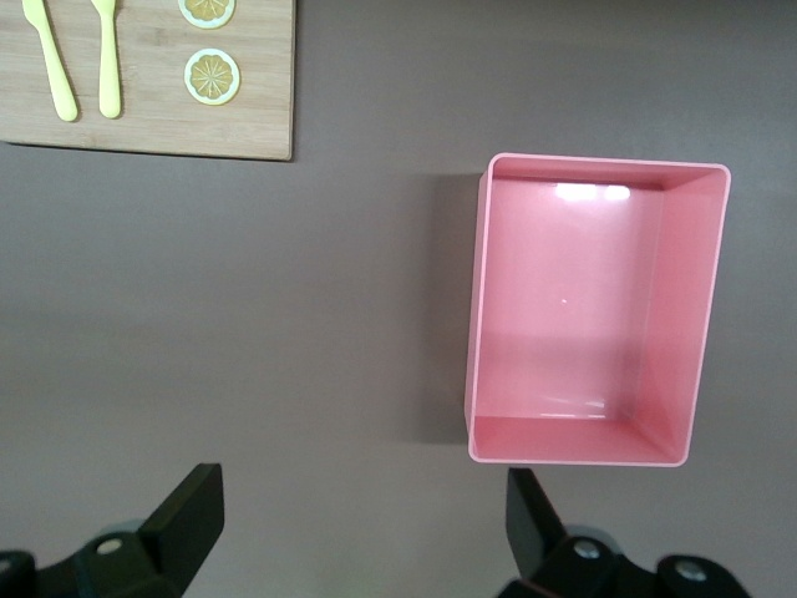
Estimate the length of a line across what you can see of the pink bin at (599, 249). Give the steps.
Physical span ~ 24.8 cm
Edge pixels: (473, 304), (707, 320)
Apparent span = sqrt((707 - 473)**2 + (320 - 304)**2) = 235 px
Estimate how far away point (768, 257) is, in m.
0.58
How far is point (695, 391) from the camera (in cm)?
50.9
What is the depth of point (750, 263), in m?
0.58
